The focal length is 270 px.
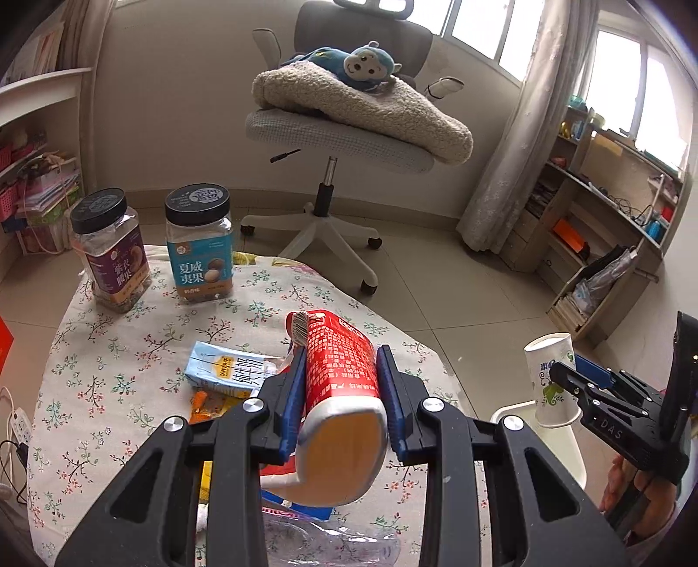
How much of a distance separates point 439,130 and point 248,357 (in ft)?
1.972

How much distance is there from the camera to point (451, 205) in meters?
1.459

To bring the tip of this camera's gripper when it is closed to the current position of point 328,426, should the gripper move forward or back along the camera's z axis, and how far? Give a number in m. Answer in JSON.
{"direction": "back", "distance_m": 0.054}

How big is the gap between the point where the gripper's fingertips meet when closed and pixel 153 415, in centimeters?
26.7

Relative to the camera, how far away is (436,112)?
513mm

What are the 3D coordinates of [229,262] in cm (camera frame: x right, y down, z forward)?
(-16.3, -3.7, 35.8)

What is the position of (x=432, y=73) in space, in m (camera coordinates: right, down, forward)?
(0.424, -1.029, 0.921)

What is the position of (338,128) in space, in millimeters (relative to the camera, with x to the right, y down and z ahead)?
(-12, -354, 517)

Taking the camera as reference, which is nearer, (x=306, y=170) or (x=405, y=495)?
(x=405, y=495)

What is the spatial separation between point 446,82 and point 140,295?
0.870 m

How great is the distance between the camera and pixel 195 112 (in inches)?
32.28

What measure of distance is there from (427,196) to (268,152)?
872 millimetres

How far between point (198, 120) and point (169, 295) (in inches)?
36.66

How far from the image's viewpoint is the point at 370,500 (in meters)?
0.226

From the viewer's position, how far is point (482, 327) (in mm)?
940

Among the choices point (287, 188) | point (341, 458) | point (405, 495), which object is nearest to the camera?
point (341, 458)

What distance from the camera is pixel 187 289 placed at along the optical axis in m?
0.348

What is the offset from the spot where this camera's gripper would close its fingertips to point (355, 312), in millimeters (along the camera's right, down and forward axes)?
(23, 10, 368)

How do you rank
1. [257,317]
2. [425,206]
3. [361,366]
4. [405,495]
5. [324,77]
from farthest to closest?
1. [425,206]
2. [324,77]
3. [257,317]
4. [405,495]
5. [361,366]

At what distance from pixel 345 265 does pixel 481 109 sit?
3.796ft

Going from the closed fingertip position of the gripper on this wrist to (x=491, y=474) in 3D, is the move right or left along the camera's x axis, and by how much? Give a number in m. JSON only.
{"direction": "right", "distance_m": 0.044}

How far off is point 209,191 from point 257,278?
172mm

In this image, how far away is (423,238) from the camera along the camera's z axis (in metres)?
1.371

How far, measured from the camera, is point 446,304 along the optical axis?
0.988 metres

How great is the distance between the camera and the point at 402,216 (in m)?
1.428

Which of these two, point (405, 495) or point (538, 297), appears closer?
point (405, 495)

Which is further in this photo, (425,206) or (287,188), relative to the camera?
(425,206)
